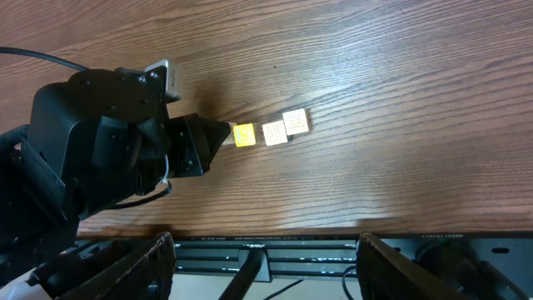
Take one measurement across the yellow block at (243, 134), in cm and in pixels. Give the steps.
Physical span: about 2.9 cm
Edges: (242, 124), (245, 145)
Span in the image = sqrt((245 - 242)^2 + (145 - 124)^2) = 21 px
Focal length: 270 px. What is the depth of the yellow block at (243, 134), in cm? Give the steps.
Distance = focal length * physical span / span in the image = 270 * 2.9 / 21 = 37.3 cm
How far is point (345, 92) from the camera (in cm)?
36.0
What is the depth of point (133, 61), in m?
0.456
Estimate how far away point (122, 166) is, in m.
0.203
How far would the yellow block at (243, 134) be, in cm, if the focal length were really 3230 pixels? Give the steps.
Distance = focal length * physical span / span in the image = 3230 * 2.9 / 21 = 446.0 cm
